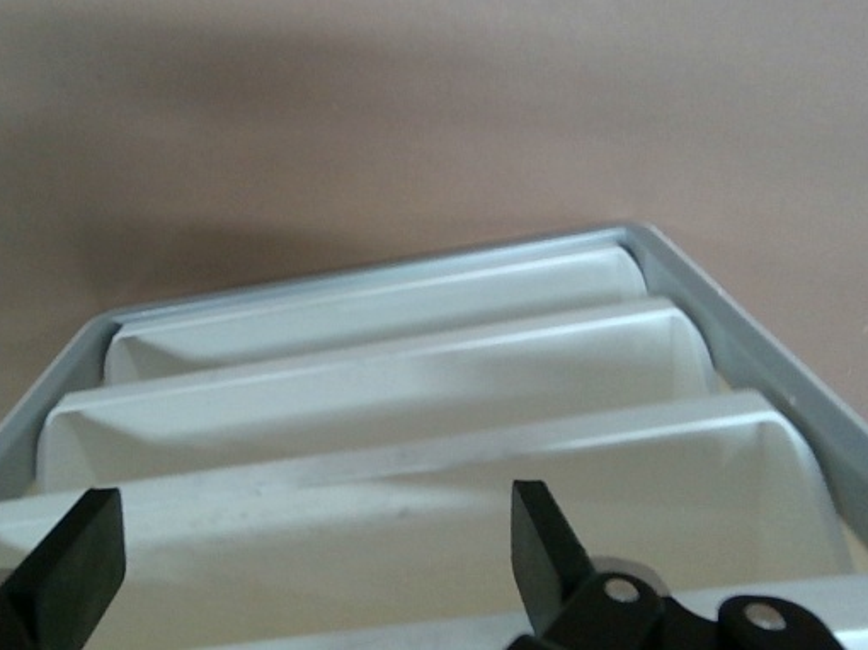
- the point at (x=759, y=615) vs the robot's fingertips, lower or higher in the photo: lower
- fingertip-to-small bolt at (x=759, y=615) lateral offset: right: 0.07 m
